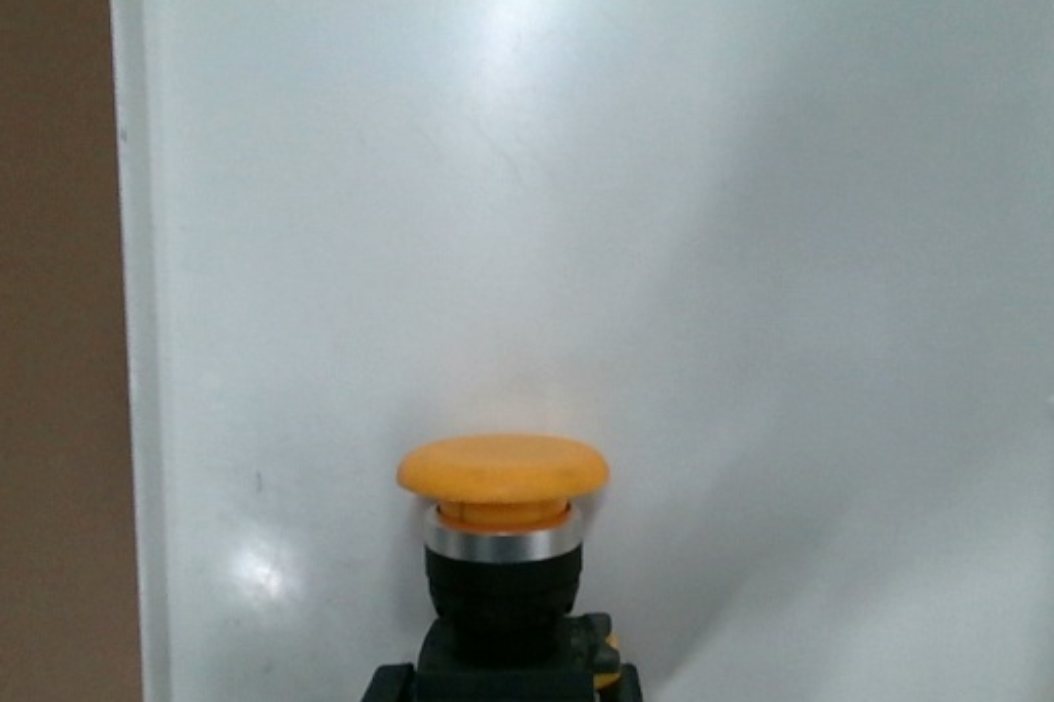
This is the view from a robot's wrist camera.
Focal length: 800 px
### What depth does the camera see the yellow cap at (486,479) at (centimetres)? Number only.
14.5

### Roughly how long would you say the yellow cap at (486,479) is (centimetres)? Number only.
4.0

